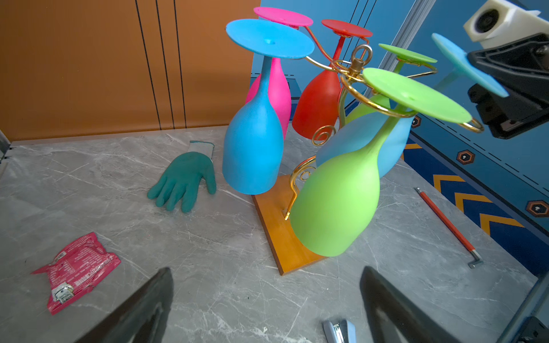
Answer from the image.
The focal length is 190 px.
- If the lens is focused on the green glove at x=184, y=178, should I tell the photographer to turn the focus nearer or farther to sharpen the pink packet at x=77, y=270?
- Nearer
- To have a horizontal scan of the image reach the green glove at x=184, y=178 before the blue stapler at x=338, y=329, should it begin at the right or left edge?
- Left
- Would shifting the gripper slightly leftward, as seen by the camera, bring it nearer to the blue stapler at x=338, y=329?
- No
- Suppose someone mistakenly exchanged the positions of the green glove at x=184, y=178 and the pink packet at x=77, y=270. Would the pink packet at x=77, y=270 end up on the right or left of the green glove at x=184, y=178 from this camera's view?
- Right
- If a second camera were placed far out along the first camera's view direction, facing back at it, which object would it see as more distant, the green glove at x=184, y=178 or the pink packet at x=77, y=270?
- The pink packet
- If you pan a magnifier upward starting at the photo's bottom edge, which of the blue stapler at x=338, y=329 or the green glove at x=184, y=178 does it pass over first?
- The blue stapler
